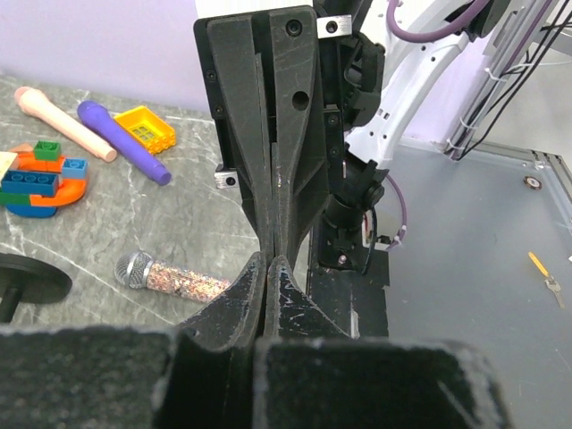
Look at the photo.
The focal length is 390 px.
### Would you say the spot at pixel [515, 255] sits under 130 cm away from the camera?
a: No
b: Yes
b

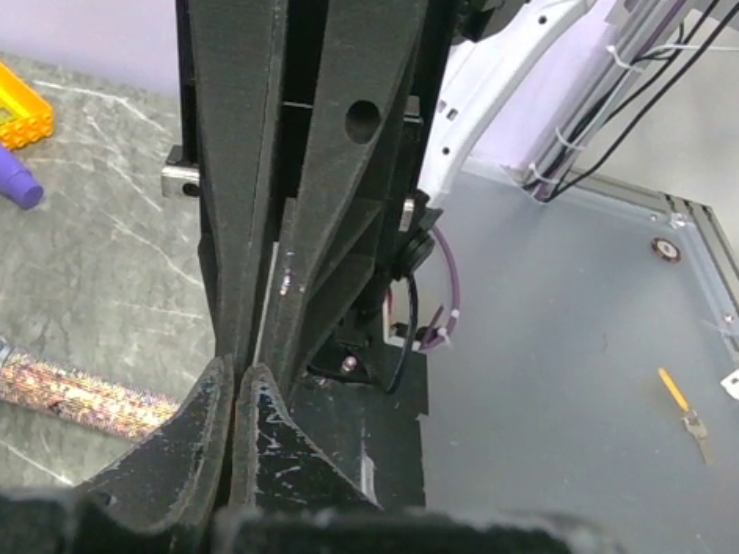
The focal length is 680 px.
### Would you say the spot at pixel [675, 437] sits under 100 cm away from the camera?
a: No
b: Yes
b

